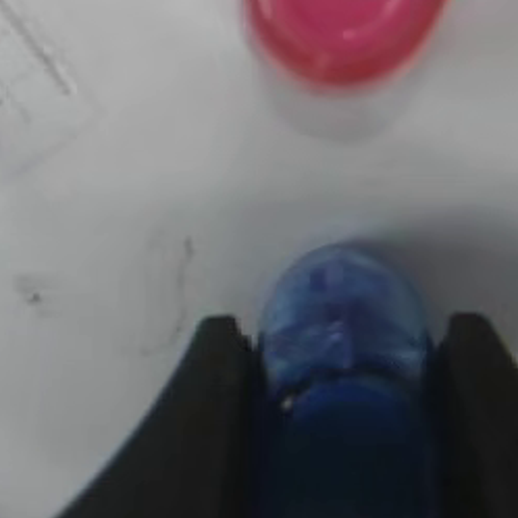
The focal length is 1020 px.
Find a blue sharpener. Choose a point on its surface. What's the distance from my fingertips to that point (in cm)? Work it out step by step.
Where the fingertips would meet: at (337, 343), depth ≈ 12.1 cm
Blue sharpener: at (344, 469), depth ≈ 9.9 cm
Ahead = object depth - fingertip depth = 9.9 - 12.1 = -2.2 cm
Right of the fingertips ≈ 0.1 cm
Down from the fingertips ≈ 0.7 cm
Straight-line distance = √(ahead² + right² + down²) = √((-2.2)² + 0.1² + 0.7²) = 2.3 cm
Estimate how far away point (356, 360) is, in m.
0.102
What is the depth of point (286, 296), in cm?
12.0
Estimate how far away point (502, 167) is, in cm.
12.9
